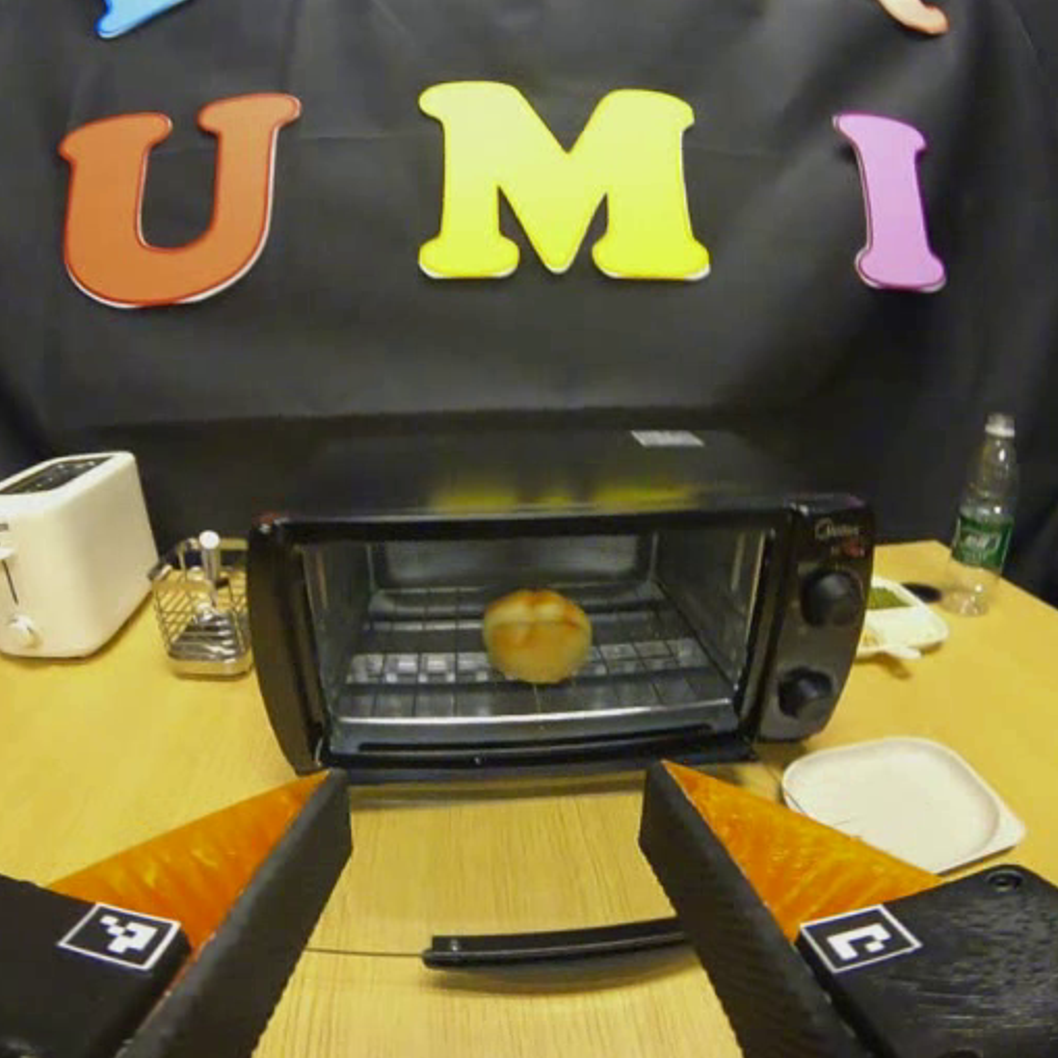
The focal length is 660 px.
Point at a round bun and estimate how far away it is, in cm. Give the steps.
Location: (541, 637)
Edges: (483, 637), (591, 637)
Apparent size = 591 - 483 = 108 px
Actual size: about 6.4 cm
Depth = focal length * actual size / apparent size = 660 * 6.4 / 108 = 39.1 cm
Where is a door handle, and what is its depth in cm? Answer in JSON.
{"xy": [549, 944], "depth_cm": 21.8}
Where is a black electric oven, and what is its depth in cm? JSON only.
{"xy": [549, 510], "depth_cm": 30.2}
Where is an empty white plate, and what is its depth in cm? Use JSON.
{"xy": [901, 801], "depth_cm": 29.4}
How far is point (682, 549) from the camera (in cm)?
44.8
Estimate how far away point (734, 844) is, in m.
0.10
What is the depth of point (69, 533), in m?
0.44
